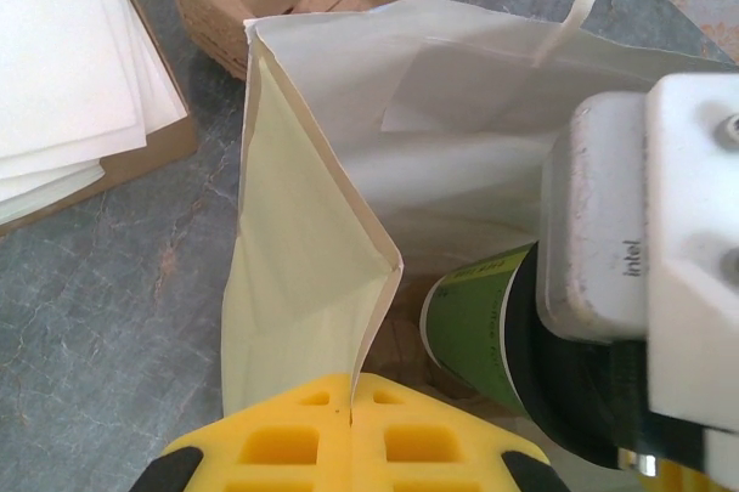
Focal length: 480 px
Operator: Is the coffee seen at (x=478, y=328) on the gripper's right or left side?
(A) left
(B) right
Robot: (B) right
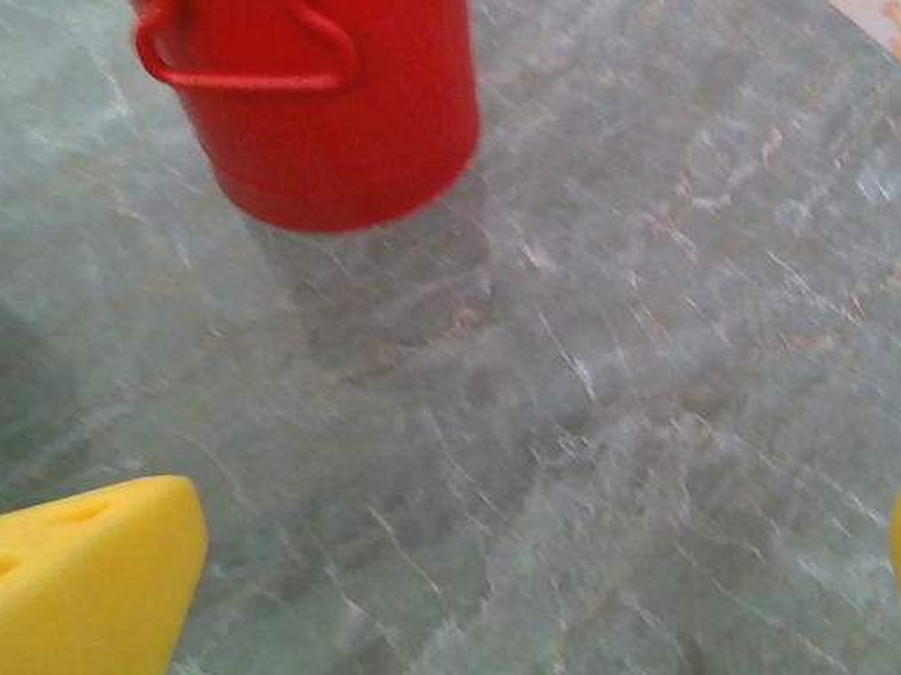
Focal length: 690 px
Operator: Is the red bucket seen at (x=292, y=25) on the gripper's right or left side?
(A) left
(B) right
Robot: (A) left
